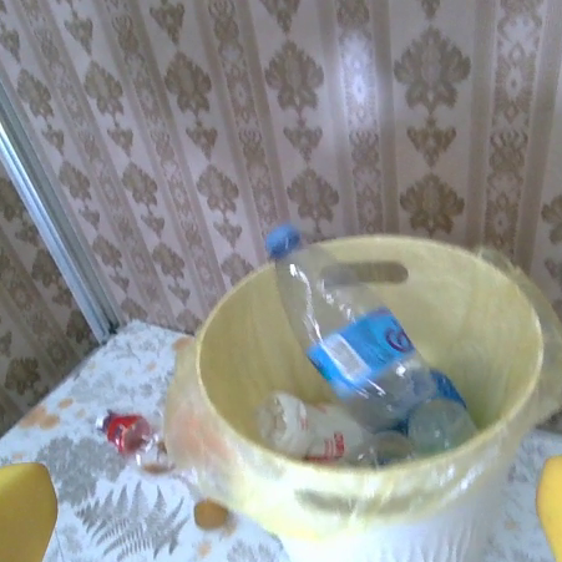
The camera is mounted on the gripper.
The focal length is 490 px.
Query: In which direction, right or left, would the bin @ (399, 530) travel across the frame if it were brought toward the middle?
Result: left
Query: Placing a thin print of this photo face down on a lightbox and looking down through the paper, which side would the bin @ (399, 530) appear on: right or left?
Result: left
